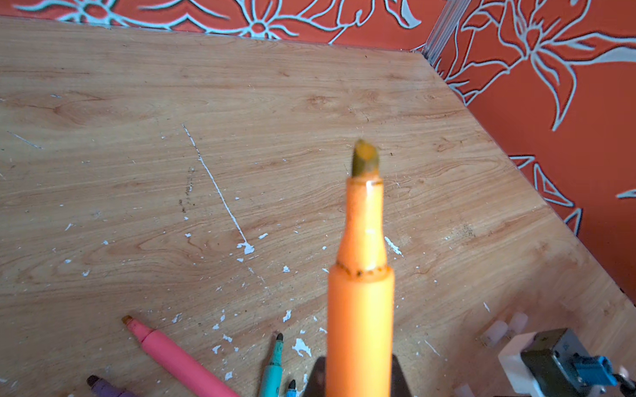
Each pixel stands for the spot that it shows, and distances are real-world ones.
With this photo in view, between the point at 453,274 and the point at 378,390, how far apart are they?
339 millimetres

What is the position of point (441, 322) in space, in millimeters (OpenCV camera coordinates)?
(144, 133, 315)

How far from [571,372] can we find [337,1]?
63.1 cm

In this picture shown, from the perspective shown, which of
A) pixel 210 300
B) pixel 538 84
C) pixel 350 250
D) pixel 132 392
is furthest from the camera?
pixel 538 84

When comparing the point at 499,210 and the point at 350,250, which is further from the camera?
the point at 499,210

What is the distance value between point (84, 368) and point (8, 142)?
22.2 cm

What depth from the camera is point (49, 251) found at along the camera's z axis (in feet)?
0.871

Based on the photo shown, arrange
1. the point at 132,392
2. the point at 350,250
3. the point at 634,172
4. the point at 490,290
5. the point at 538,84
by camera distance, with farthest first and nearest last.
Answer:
the point at 538,84 → the point at 634,172 → the point at 490,290 → the point at 132,392 → the point at 350,250

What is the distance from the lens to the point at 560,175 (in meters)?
0.548

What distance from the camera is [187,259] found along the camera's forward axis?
0.288m

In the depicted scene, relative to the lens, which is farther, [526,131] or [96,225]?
[526,131]

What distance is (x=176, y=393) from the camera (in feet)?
0.752

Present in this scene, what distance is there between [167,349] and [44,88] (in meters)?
0.313

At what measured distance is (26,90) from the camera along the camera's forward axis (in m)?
0.350

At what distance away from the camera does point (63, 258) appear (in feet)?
0.870

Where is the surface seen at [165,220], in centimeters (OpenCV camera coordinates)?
(-14.8, 2.1, 30.5)

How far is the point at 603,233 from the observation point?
0.499 m

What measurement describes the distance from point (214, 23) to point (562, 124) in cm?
68.1

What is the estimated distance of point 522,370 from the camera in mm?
182

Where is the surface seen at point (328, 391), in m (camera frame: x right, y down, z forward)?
(0.003, 0.043, 0.067)

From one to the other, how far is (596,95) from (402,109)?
354 millimetres

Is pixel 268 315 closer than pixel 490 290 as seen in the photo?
Yes

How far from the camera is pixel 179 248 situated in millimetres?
293
